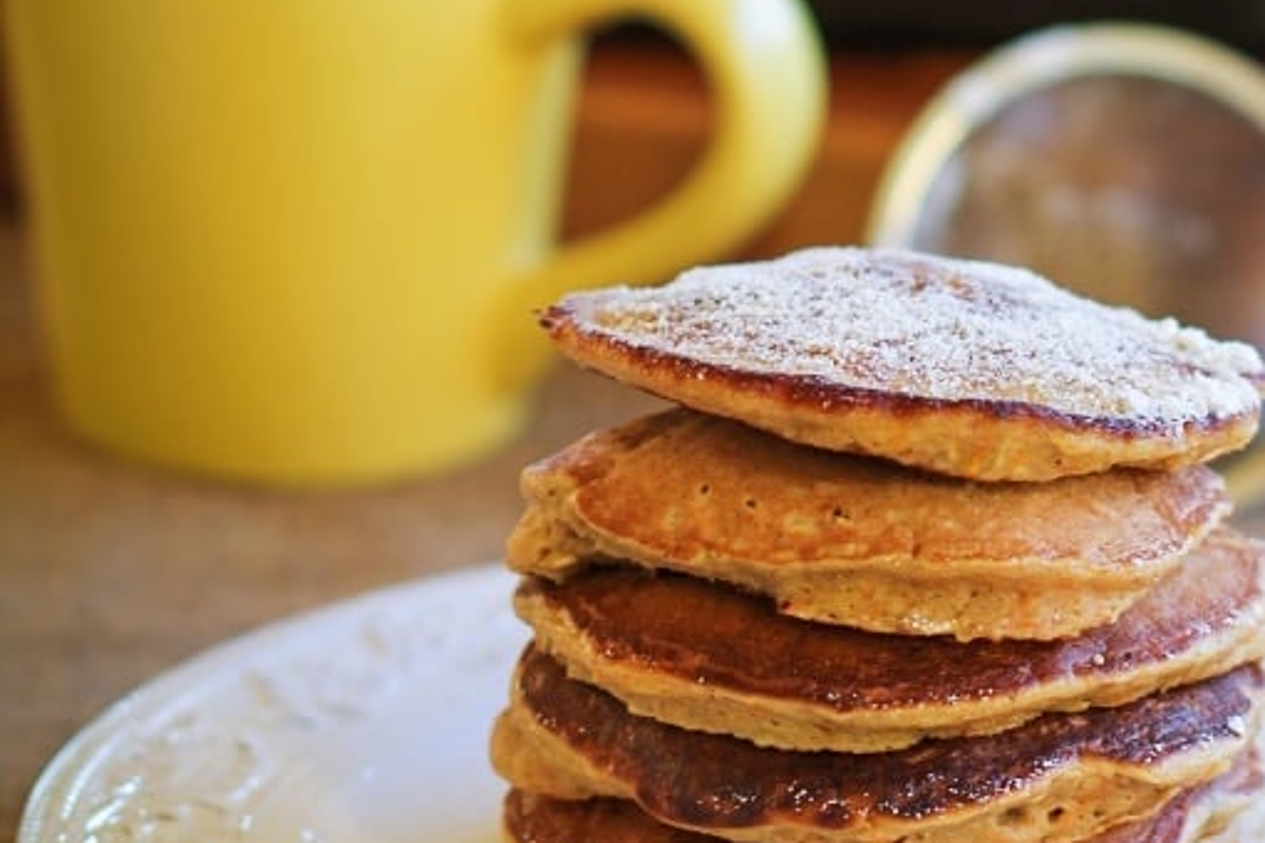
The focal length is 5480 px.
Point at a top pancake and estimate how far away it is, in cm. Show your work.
Location: (923, 360)
Endpoints: (544, 316), (1258, 405)
Apparent size = sqrt((1258 - 544)**2 + (405 - 316)**2) = 720 px
True size ~ 8.8 cm
Distance from the camera = focal length * true size / apparent size = 5480 * 8.8 / 720 = 67.0 cm
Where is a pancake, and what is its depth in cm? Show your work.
Location: (881, 784)
Endpoints: (497, 767), (1238, 757)
Apparent size = sqrt((1238 - 497)**2 + (767 - 757)**2) = 741 px
True size ~ 9.0 cm
Distance from the camera = focal length * true size / apparent size = 5480 * 9.0 / 741 = 66.6 cm
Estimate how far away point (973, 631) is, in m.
0.652
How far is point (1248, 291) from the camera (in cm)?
87.5
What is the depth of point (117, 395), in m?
0.877
